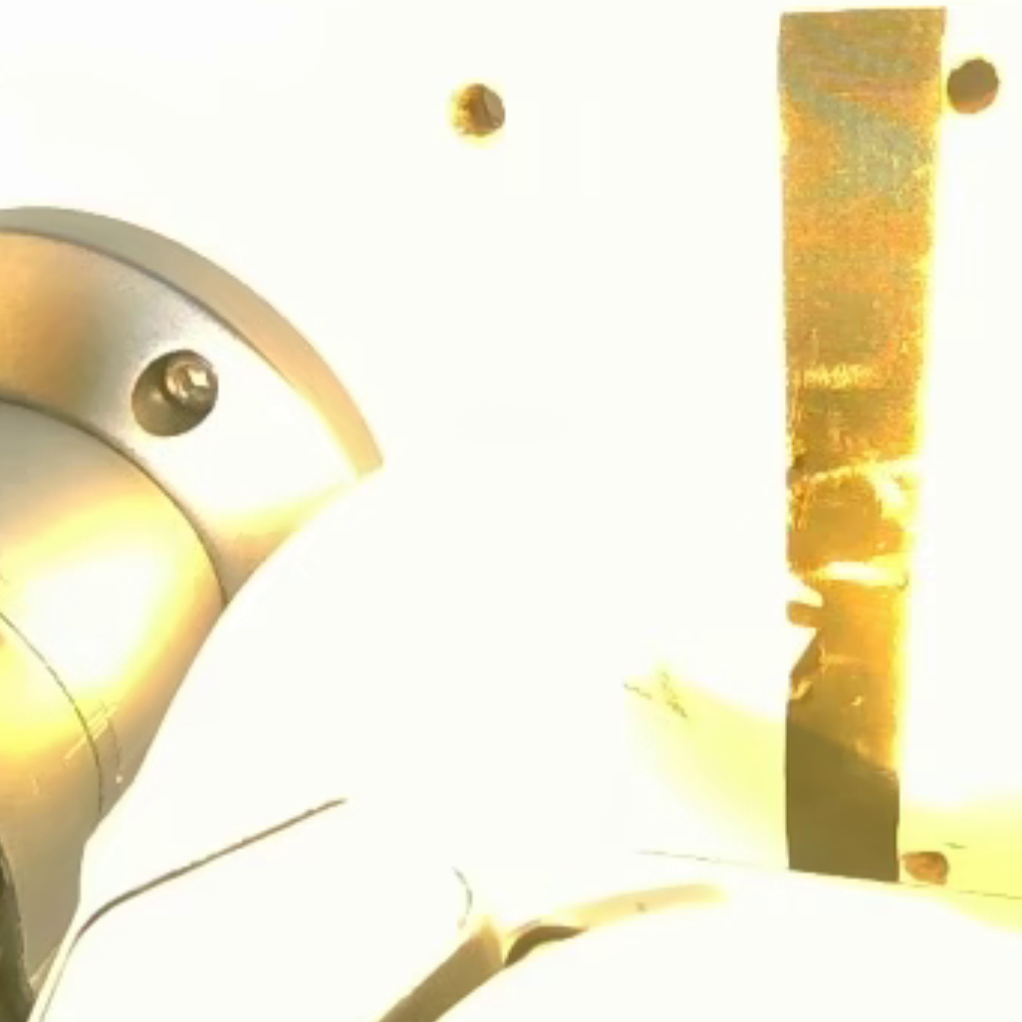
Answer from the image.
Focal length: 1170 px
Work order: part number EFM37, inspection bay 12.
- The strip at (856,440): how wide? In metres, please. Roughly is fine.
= 0.02
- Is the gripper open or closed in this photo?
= It cannot be determined
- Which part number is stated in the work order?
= The part number stated in the work order is EFM37.
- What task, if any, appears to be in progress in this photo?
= No clear task is visible
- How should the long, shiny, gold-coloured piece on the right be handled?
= It should be handled gently, as its surface looks creased and its left edge looks torn.
